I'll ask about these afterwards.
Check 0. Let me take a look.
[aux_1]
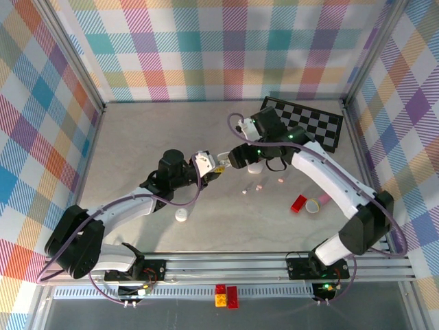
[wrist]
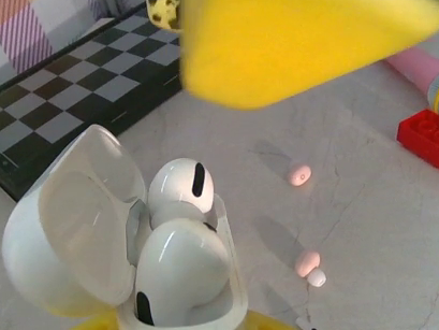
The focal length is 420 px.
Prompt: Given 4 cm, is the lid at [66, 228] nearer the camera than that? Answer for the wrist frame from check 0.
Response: No.

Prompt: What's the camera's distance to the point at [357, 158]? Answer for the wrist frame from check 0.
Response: Close to 38.3 cm.

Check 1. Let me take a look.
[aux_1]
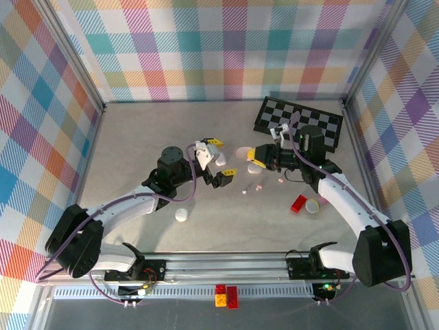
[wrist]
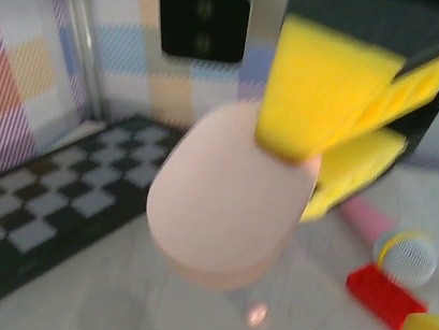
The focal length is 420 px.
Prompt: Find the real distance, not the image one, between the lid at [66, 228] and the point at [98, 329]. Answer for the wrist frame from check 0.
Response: Best guess: 2.6 cm.

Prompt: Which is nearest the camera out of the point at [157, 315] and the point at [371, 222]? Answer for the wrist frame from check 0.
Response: Should be the point at [157, 315].

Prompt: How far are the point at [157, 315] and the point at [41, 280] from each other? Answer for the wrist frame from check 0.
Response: It comes to 1.7 cm.

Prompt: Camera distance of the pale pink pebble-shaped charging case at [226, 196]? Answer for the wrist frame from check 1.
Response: Around 11.5 cm.

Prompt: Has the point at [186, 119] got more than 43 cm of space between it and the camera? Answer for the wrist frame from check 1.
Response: Yes.

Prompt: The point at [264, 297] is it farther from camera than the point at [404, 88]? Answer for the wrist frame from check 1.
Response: Yes.

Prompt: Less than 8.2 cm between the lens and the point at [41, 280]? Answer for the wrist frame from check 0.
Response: Yes.

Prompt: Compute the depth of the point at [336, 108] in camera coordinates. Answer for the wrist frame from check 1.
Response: 11.3 cm from the camera.

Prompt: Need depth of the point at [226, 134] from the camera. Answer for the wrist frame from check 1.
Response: About 12.5 cm from the camera.

